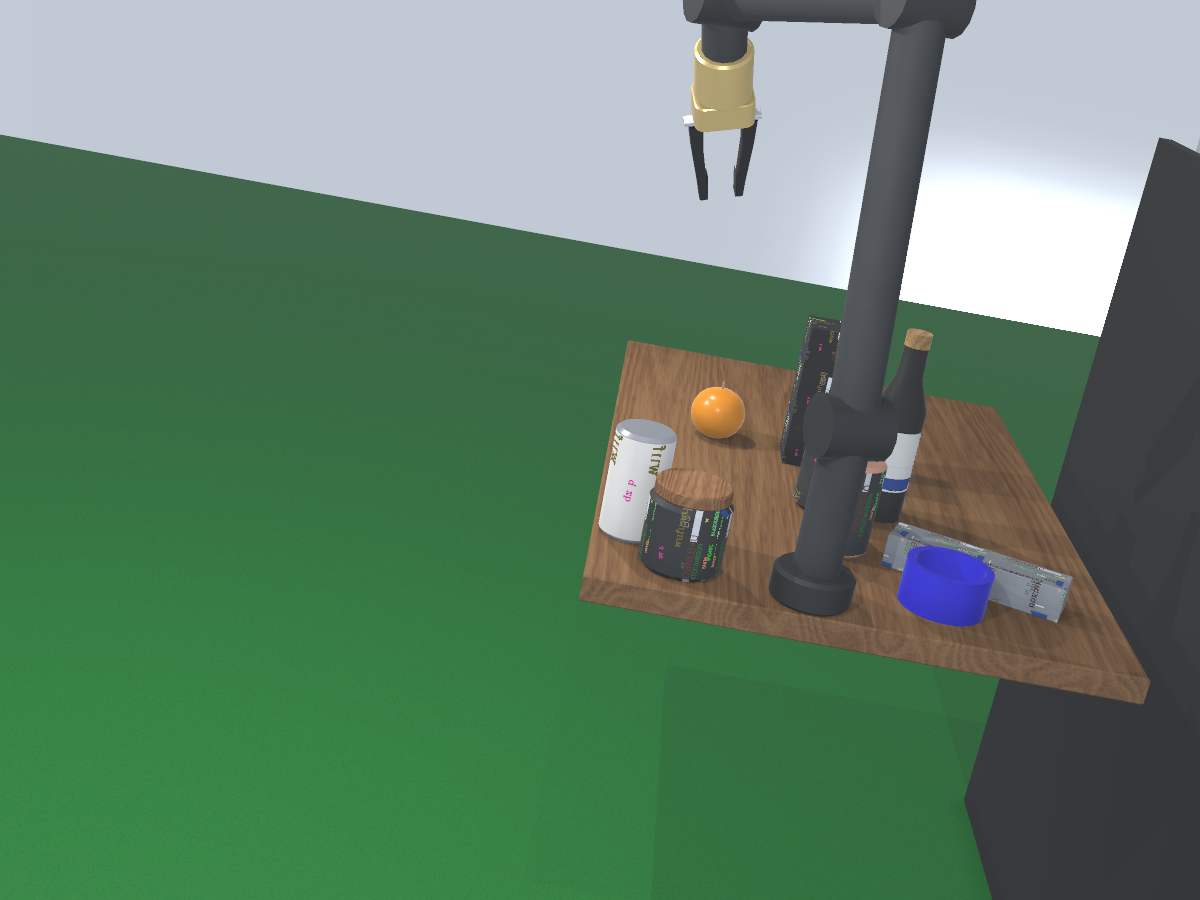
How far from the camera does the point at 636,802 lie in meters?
2.457

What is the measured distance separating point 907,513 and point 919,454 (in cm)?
24.5

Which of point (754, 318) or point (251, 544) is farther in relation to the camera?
point (754, 318)

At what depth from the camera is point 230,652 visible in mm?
2681

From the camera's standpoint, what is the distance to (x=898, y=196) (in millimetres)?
1447

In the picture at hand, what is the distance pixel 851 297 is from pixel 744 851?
1185mm

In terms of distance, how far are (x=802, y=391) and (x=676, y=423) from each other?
194 millimetres

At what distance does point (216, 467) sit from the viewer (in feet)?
11.267

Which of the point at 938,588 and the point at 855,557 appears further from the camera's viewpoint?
the point at 855,557

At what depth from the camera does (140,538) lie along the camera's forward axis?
3038 millimetres

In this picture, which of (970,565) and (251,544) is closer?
(970,565)

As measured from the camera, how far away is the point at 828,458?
1511 millimetres

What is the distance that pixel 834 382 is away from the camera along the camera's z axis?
1.506 m

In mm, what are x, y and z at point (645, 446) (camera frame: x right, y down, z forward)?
(48, -4, 1603)

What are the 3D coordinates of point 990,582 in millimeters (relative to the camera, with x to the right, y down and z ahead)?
(406, 138, 1588)

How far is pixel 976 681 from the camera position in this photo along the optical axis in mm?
3076

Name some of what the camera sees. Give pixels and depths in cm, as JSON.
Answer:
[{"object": "can", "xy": [634, 476], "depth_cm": 161.5}]

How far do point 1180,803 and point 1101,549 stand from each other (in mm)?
505
